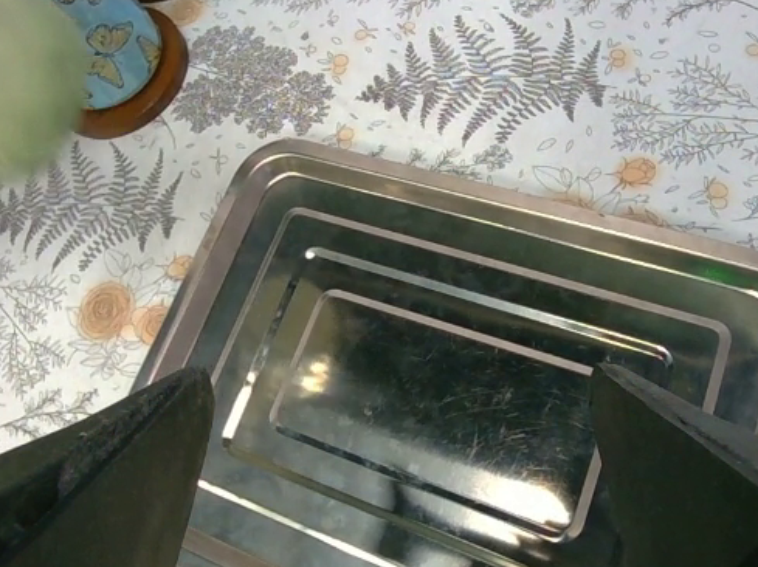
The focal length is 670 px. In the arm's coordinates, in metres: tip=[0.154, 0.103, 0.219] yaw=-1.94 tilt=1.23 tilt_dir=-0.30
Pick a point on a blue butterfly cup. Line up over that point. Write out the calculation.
Blue butterfly cup: at (93, 6)
Spot straight below the gripper: (491, 473)
Error right in the picture: about -0.217 m
Error up in the picture: about 0.272 m
Picture right, in the arm's axes = (cos(yaw), sin(yaw)) = (cos(-1.94), sin(-1.94)) = (-0.361, -0.933)
Picture up, in the arm's axes = (-sin(yaw), cos(yaw)) = (0.933, -0.361)
Move = error right * picture right + error up * picture up = -0.217 * (-0.361, -0.933) + 0.272 * (0.933, -0.361) = (0.332, 0.104) m
Goal = tip + move = (0.154, 0.103) + (0.332, 0.104) = (0.486, 0.207) m
Distance to move = sqrt(0.332^2 + 0.104^2) = 0.348 m
Lined up already (within 0.02 m)? 0.348 >= 0.02, so no
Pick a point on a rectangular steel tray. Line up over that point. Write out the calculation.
Rectangular steel tray: at (747, 309)
Spot straight below the gripper: (491, 473)
Error right in the picture: about 0.137 m
Error up in the picture: about 0.080 m
Picture right, in the arm's axes = (cos(yaw), sin(yaw)) = (cos(-1.94), sin(-1.94)) = (-0.361, -0.933)
Picture up, in the arm's axes = (-sin(yaw), cos(yaw)) = (0.933, -0.361)
Move = error right * picture right + error up * picture up = 0.137 * (-0.361, -0.933) + 0.080 * (0.933, -0.361) = (0.025, -0.157) m
Goal = tip + move = (0.154, 0.103) + (0.025, -0.157) = (0.179, -0.054) m
Distance to move = sqrt(0.025^2 + (-0.157)^2) = 0.159 m
Lined up already (within 0.02 m)? 0.159 >= 0.02, so no
